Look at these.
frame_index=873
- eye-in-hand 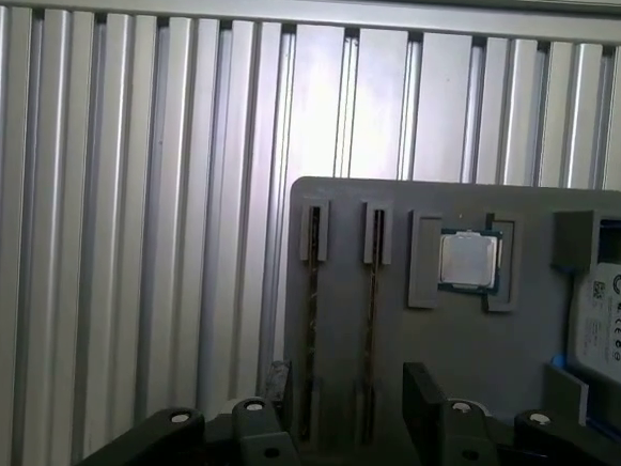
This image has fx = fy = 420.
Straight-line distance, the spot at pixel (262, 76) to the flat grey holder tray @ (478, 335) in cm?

20.7 cm.

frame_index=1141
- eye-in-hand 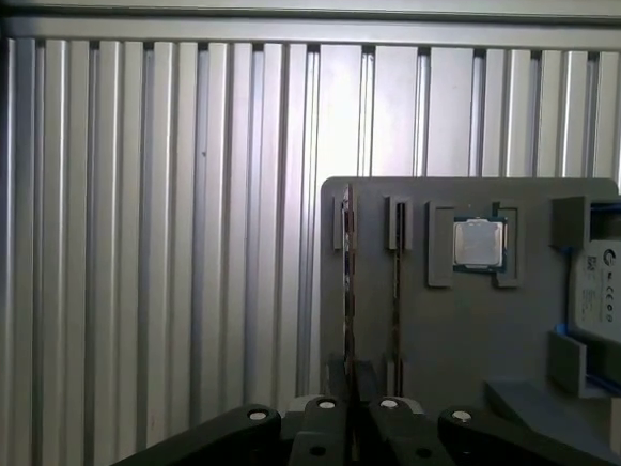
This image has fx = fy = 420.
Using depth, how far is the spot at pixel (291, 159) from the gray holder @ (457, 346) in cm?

17.6 cm.

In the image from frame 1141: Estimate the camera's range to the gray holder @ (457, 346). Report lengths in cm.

29.1 cm.

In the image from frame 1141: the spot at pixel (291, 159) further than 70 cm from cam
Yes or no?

No.

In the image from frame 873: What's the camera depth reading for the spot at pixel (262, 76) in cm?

26.3 cm.

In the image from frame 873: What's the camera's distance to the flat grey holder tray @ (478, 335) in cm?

25.3 cm.

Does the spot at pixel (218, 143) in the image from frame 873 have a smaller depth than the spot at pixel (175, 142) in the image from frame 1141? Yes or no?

Yes.

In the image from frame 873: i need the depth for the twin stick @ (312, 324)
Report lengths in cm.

25.5 cm.

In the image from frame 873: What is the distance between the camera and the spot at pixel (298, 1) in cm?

26.3 cm.

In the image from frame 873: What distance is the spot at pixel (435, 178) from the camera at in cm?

25.8 cm.

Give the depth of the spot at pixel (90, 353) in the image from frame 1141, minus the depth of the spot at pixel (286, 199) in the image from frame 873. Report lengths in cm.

4.9 cm.

